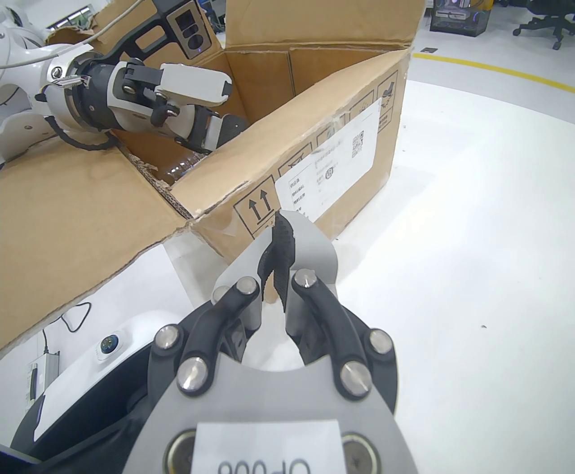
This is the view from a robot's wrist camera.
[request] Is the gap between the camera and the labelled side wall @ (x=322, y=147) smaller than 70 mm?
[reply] no
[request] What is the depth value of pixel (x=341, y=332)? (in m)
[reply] 0.068
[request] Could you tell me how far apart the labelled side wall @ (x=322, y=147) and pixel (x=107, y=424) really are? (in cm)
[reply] 81.4
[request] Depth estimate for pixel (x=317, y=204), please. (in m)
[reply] 0.199
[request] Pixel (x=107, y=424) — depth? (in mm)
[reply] 522
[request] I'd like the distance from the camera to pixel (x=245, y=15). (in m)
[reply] 0.292
